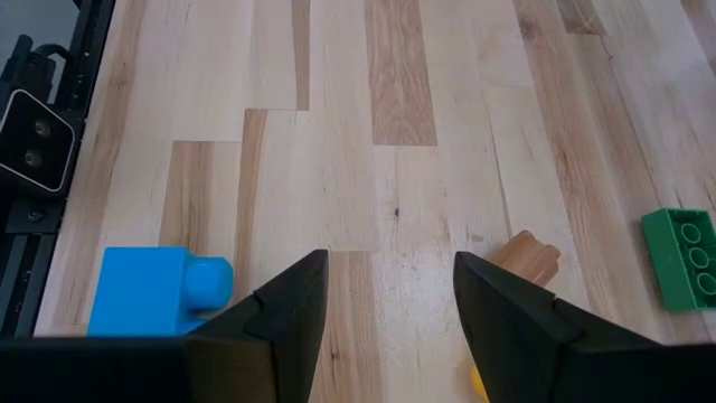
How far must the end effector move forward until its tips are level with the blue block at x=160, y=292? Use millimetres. Around 50 mm forward.
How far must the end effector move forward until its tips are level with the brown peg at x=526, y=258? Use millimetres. Around 85 mm forward.
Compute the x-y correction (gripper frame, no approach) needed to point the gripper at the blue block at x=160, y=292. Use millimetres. It's 105 mm to the left and 45 mm down.
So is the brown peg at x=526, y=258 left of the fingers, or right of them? That's right.
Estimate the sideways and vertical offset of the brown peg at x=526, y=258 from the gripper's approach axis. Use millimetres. To line the gripper up with the brown peg at x=526, y=258 in its own frame, it should move 84 mm to the right and 46 mm down.
